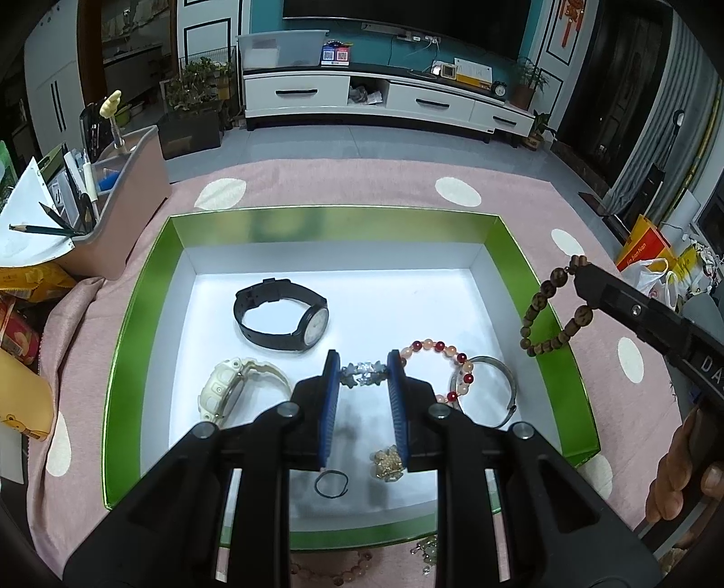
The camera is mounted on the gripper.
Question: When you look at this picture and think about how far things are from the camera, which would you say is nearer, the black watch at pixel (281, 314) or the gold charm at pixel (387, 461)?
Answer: the gold charm

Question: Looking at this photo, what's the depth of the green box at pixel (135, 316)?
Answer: 0.128 m

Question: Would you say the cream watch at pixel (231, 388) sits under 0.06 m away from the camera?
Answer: no

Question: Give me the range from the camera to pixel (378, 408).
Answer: 0.181 m

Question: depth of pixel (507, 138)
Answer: 1.815 m

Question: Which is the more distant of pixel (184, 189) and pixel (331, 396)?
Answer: pixel (184, 189)

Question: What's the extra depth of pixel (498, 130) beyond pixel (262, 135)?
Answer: 0.418 m

